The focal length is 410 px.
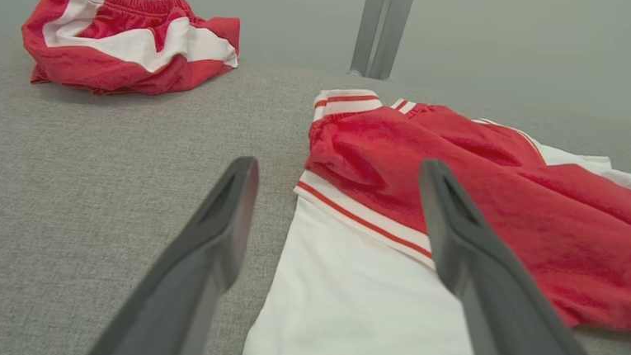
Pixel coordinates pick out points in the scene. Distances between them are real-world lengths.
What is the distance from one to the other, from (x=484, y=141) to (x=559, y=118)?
237 millimetres

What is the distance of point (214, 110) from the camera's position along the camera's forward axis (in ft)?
1.05

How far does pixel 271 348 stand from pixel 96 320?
0.260 feet

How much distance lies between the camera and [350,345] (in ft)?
0.62

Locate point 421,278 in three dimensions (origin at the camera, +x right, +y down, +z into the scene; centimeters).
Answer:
(5.8, 5.5, 22.2)

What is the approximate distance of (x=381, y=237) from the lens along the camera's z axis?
239mm

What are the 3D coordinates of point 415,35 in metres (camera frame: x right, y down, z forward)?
(0.183, -0.259, 0.715)

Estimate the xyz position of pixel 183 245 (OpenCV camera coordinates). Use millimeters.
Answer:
(-25, 13, 79)

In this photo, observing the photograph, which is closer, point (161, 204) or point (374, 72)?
point (161, 204)

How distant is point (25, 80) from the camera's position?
0.32 m

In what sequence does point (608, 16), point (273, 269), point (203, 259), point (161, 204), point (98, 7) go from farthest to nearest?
point (608, 16), point (98, 7), point (161, 204), point (273, 269), point (203, 259)

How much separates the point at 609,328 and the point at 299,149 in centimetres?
21.4

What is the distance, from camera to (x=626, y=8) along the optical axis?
2.279 feet

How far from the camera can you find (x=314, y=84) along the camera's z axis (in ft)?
1.31

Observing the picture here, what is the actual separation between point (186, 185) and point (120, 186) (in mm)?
38

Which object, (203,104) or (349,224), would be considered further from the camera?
(203,104)

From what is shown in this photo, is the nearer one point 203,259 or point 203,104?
point 203,259

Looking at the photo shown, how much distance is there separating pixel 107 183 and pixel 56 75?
0.11 metres

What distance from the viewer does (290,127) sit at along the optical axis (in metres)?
0.32

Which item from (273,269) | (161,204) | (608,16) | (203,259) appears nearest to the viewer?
(203,259)

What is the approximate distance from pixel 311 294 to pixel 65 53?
0.779 feet

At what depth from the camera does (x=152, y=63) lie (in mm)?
304

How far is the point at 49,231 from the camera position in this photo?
213 mm
